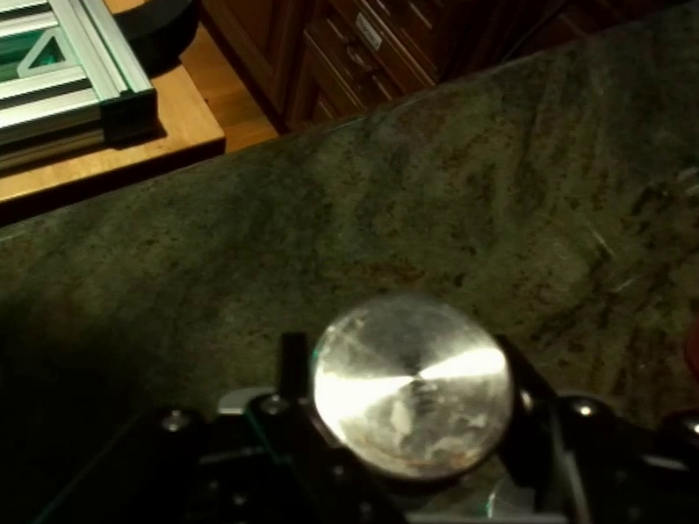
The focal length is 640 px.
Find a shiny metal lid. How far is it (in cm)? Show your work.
Location: (413, 401)
Edge pixels: (333, 320), (491, 452)
Span in pixels = √((491 − 333)² + (452 − 320)²) = 206 px
Real span ≈ 4.5 cm
Depth = focal length × real span ÷ span in pixels = 640 × 4.5 ÷ 206 = 14.0 cm
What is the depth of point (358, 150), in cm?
40.5
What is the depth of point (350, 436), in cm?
13.5
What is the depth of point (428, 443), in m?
0.13
